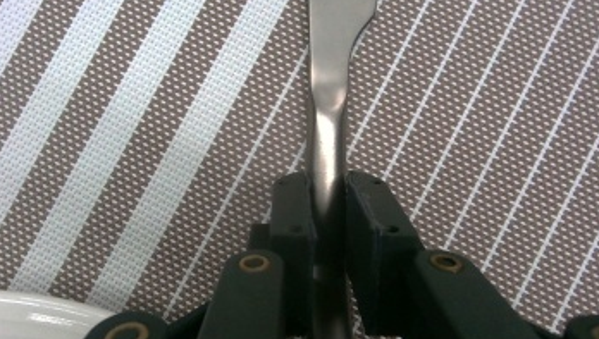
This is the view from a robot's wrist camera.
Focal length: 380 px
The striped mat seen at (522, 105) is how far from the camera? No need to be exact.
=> 117 mm, roughly.
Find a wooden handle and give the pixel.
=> I don't see any wooden handle in this image.
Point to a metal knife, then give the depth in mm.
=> (333, 105), 96 mm
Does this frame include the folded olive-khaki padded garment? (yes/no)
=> no
